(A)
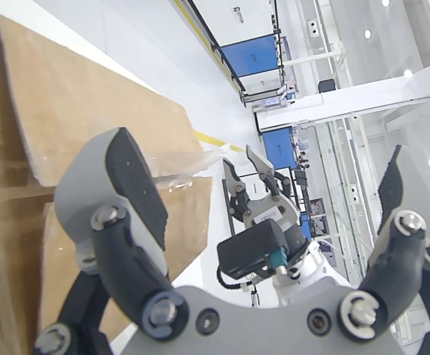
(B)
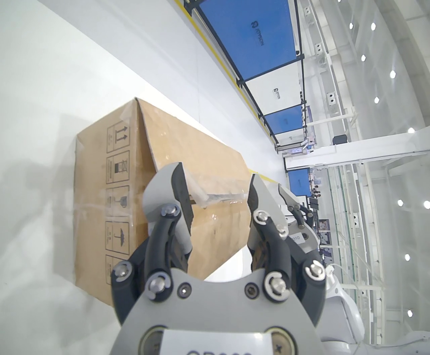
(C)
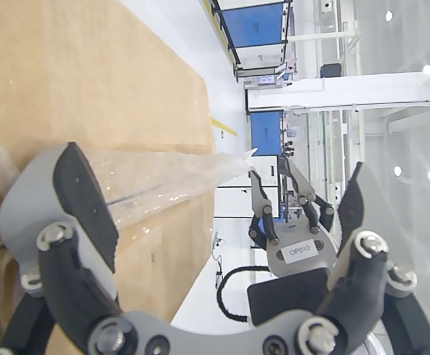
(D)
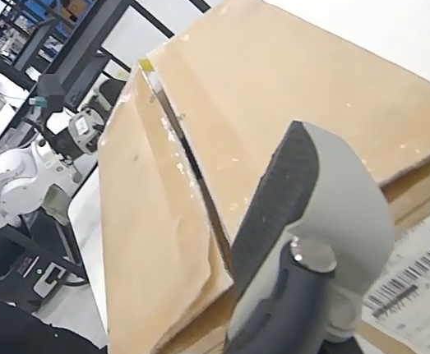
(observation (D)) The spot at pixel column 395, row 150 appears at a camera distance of 0.22 metres.
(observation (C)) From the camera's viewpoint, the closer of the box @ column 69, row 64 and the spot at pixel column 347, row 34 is the box @ column 69, row 64.
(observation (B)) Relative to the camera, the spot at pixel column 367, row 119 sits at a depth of 5.04 metres.
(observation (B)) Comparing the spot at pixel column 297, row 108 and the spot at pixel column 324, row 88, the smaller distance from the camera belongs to the spot at pixel column 297, row 108.
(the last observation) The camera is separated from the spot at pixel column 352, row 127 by 0.25 metres.
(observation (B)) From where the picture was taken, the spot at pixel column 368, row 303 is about 4.90 metres away.
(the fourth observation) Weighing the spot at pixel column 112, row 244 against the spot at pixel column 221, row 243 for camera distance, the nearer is the spot at pixel column 221, row 243.
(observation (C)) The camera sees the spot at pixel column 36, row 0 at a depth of 0.10 metres.
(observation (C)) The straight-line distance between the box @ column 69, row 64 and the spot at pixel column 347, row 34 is 7.30 metres.
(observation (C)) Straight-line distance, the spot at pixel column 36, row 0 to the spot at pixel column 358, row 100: 6.38 metres.
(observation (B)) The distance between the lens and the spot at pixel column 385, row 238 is 4.94 metres.
